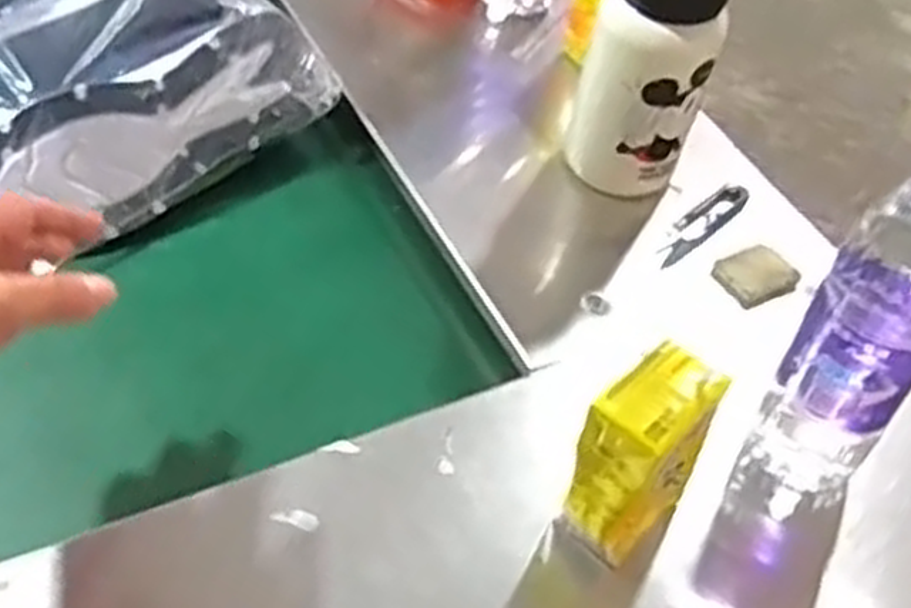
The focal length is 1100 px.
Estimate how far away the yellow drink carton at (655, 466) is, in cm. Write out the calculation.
Endpoints: (681, 346), (591, 551)
True size ~ 11.2 cm
Size in the image = sqrt((681 - 591)**2 + (551 - 346)**2) = 224 px
Depth = focal length * true size / size in the image = 1100 * 11.2 / 224 = 55.0 cm
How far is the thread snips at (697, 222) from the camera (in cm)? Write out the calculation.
Endpoints: (660, 265), (748, 191)
True size ~ 7.7 cm
Size in the image = sqrt((748 - 660)**2 + (265 - 191)**2) = 115 px
Depth = focal length * true size / size in the image = 1100 * 7.7 / 115 = 73.7 cm
